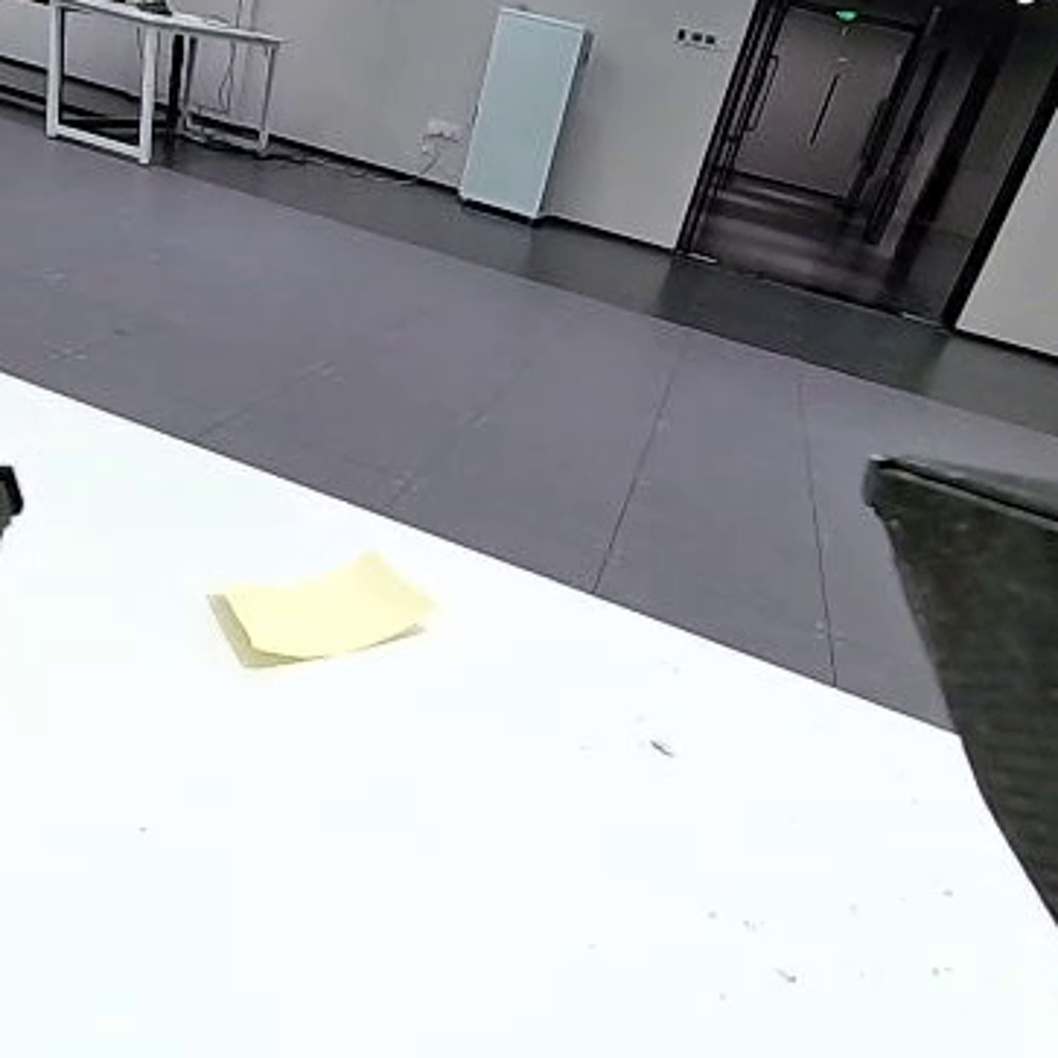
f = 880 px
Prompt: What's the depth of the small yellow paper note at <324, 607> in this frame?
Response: Approximately 39.8 cm.

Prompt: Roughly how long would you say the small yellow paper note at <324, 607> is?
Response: My estimate is 9.2 cm.

